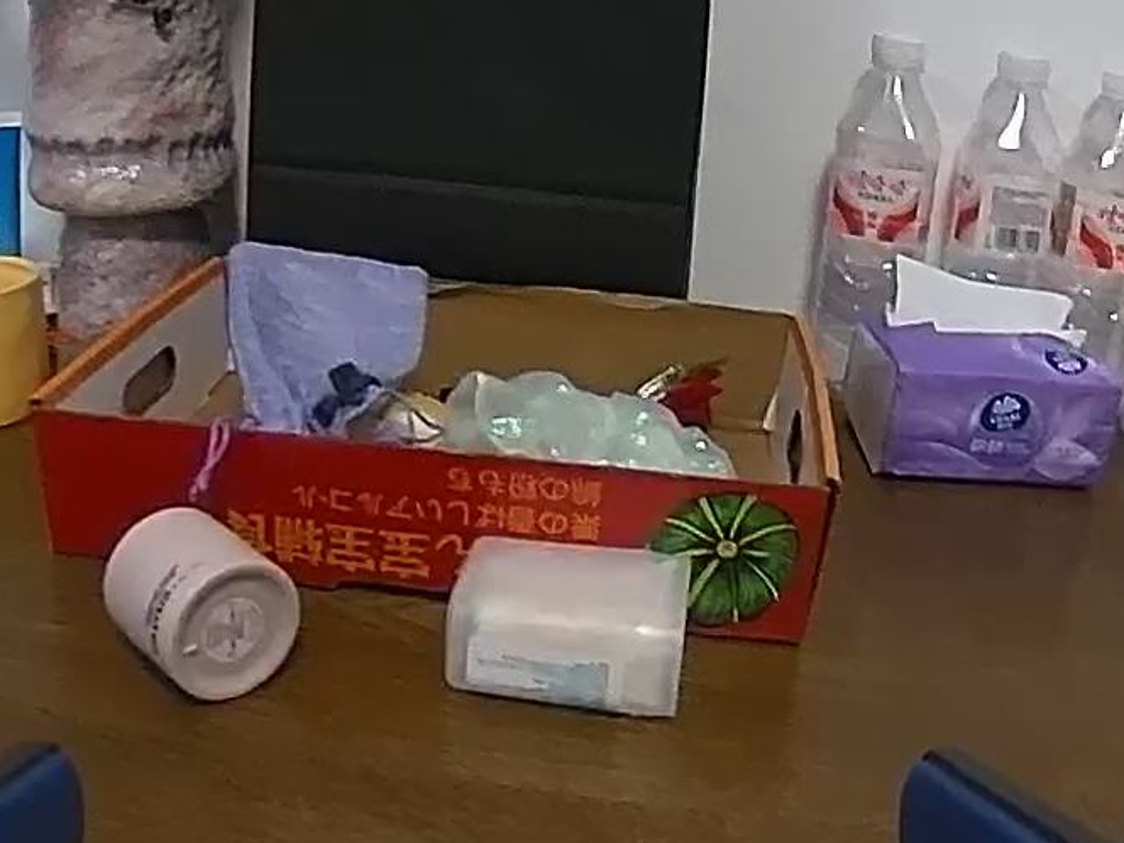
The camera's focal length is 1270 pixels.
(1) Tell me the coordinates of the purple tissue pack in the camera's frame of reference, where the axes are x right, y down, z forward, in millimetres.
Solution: (231, -30, 627)
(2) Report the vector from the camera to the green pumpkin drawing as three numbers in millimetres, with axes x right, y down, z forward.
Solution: (91, 30, 474)
